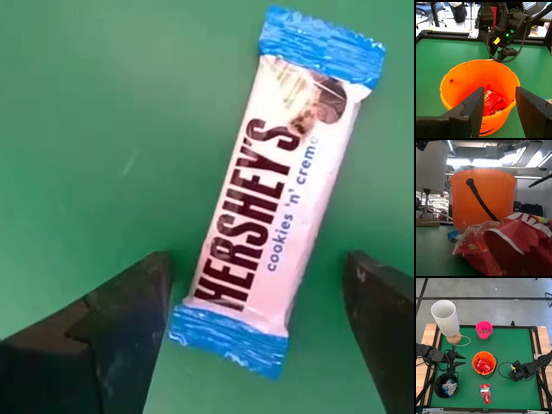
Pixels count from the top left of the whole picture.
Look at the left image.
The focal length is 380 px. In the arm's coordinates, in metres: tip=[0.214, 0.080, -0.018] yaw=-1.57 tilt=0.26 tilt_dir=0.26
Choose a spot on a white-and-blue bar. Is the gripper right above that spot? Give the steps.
White-and-blue bar: pixel (277, 183)
Spot straight below the gripper: (259, 269)
Gap right in the picture ≈ 0.004 m
Gap up in the picture ≈ 0.025 m
Picture right, in the arm's axes = (cos(yaw), sin(yaw)) = (cos(-1.57), sin(-1.57)) = (0.001, -1.000)
Picture up, in the arm's axes = (-sin(yaw), cos(yaw)) = (1.000, 0.001)
Move = gap right · picture right + gap up · picture up = 0.004 · (0.001, -1.000) + 0.025 · (1.000, 0.001) = (0.025, -0.004) m
Goal = tip + move = (0.214, 0.080) + (0.025, -0.004) = (0.239, 0.076) m
Length of the move = √(0.025² + (-0.004)²) = 0.025 m
Lined up (within 0.02 m)? 0.025 ≥ 0.02, so no
